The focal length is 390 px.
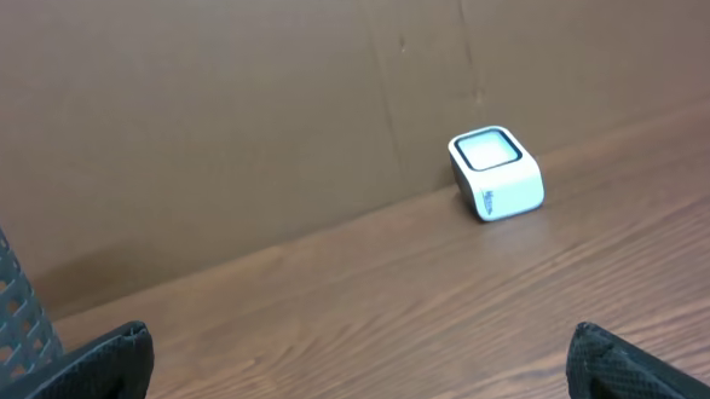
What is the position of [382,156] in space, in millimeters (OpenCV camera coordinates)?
(45, -69, 636)

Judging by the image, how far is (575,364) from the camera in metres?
0.089

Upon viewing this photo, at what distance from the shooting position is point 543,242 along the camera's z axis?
1.455 ft

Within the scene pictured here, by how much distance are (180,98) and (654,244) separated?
24.06 inches

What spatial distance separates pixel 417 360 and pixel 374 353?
4.3 centimetres

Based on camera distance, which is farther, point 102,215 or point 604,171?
point 102,215

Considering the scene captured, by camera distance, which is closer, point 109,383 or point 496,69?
point 109,383

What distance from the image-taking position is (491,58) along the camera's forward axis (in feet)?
2.004

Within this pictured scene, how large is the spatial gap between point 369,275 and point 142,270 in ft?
1.313

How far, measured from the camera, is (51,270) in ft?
2.039

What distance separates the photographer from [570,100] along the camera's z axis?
2.134ft

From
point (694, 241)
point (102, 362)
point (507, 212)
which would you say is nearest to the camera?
point (102, 362)

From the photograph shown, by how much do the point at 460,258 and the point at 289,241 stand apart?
29.3 centimetres

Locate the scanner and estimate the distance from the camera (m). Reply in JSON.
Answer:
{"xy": [496, 174], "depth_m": 0.501}

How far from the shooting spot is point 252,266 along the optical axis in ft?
1.964

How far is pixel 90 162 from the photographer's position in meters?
0.580

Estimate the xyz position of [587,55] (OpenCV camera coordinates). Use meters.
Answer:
(0.373, -0.232, 0.629)

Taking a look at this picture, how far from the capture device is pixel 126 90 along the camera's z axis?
1.823ft
